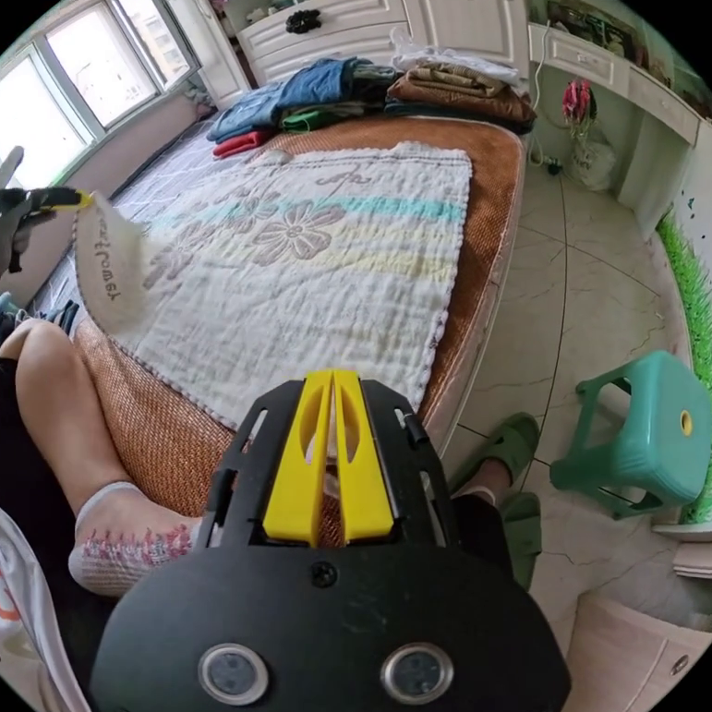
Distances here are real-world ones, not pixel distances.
Q1. Judging from the image, how far is pixel 221,189 from pixel 280,539? Tell me briefly.
A1. Just about 72.7 cm.

Q2. Judging from the image, how far is pixel 506,426 from pixel 569,307? Tell me briefly.
A2. Just about 55.4 cm.

Q3. Judging from the image, how far is pixel 345,297 from pixel 263,380? Tell me briefly.
A3. Just about 10.9 cm.

Q4. which one closer to camera, pixel 345,297 or pixel 280,539? Answer in a sentence.
A4. It looks like pixel 280,539 is nearer.

Q5. What is the distance between the camera and pixel 506,426? Tell me briefly.
A5. 59.4 cm from the camera.

Q6. Please compare pixel 226,255 and pixel 263,380 and say which is nearer to the camera. Answer in a sentence.
A6. That would be pixel 263,380.

Q7. What's the z-distance of pixel 221,189 from the camera? Tell me briefly.
A7. Somewhere near 52.0 cm.

Q8. Let me know the depth of pixel 569,307. Tell me briefly.
A8. Maybe 75.6 cm.

